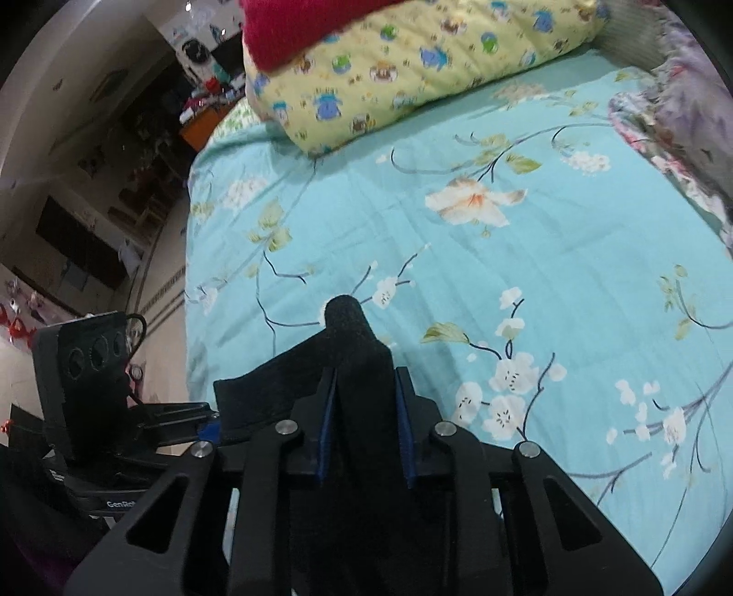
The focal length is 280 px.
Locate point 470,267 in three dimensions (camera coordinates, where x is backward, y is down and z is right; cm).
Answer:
(-18.0, -2.4, 7.2)

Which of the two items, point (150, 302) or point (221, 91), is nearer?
point (221, 91)

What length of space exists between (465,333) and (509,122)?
229 mm

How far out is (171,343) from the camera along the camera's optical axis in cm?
180.3

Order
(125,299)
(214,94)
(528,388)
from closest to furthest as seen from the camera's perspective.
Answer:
(528,388), (214,94), (125,299)

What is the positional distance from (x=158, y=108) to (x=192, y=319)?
16.772 ft

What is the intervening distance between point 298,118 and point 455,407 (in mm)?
326

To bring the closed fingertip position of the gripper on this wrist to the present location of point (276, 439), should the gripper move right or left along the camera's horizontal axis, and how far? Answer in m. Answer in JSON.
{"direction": "left", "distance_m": 0.027}

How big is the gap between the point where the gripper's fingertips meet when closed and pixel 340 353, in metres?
0.019

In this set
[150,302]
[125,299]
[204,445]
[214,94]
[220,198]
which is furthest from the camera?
[125,299]

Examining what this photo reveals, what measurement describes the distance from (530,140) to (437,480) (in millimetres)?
280

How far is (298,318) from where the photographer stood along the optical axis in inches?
8.73

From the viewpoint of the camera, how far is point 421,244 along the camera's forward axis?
0.204 m

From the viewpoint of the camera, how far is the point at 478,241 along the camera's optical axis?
185 millimetres

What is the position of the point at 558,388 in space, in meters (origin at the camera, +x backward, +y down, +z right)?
(-0.125, 0.047, 0.109)

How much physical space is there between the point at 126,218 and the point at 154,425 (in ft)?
14.989

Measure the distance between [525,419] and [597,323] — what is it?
0.073m

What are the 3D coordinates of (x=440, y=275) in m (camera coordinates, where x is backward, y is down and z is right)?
(-0.187, -0.019, 0.053)

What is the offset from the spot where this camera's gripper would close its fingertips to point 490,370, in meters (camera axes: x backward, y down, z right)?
(-0.018, 0.001, 0.072)

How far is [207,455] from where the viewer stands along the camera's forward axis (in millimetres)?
67

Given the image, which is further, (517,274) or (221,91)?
(221,91)

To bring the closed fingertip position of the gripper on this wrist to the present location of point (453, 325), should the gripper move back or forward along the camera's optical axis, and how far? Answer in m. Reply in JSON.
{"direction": "forward", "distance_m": 0.039}

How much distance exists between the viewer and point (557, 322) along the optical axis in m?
0.139

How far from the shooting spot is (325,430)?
84 millimetres

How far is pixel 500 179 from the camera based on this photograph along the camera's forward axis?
19.7cm

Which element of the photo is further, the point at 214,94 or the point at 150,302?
the point at 150,302

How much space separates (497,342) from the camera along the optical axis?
15.2cm
